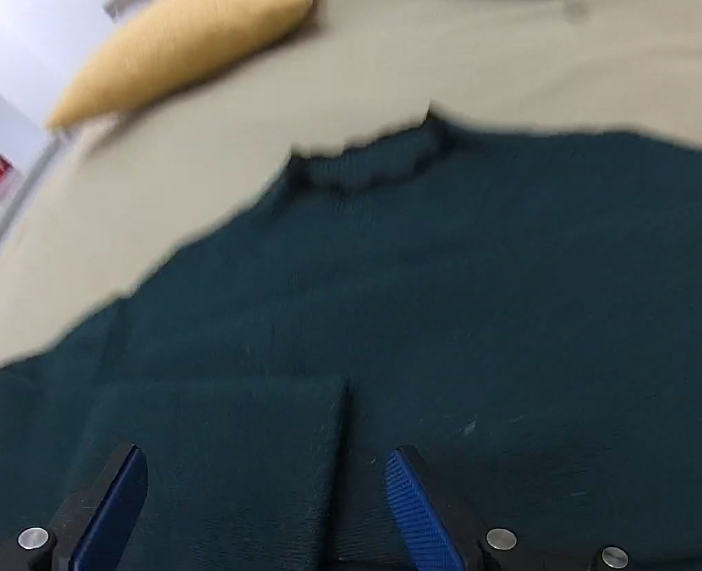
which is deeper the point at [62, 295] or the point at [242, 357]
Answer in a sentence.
The point at [62, 295] is the farther one.
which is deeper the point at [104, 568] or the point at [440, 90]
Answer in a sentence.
The point at [440, 90] is the farther one.
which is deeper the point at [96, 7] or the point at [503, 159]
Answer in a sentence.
The point at [96, 7] is the farther one.
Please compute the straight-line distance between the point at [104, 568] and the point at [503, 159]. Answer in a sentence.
They're about 23.3 cm apart.
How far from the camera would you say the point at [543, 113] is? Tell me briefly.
Depth: 22.3 cm.
